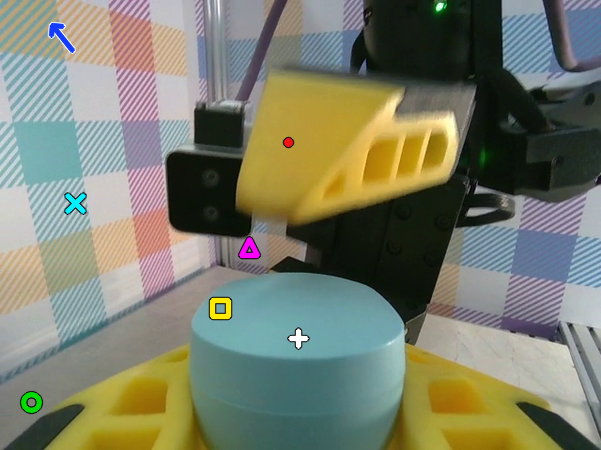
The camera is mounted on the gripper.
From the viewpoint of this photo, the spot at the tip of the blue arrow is 52.9 cm away.
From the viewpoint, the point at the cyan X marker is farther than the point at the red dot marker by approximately 51.8 cm.
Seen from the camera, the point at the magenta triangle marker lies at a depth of 94.1 cm.
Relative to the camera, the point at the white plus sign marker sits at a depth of 5.7 cm.
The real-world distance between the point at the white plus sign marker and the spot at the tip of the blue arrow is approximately 66.5 cm.
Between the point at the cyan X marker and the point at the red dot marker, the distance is 62.9 cm.
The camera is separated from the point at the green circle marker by 46.5 cm.
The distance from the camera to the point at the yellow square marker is 6.8 cm.
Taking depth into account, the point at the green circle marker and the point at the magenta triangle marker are 55.1 cm apart.
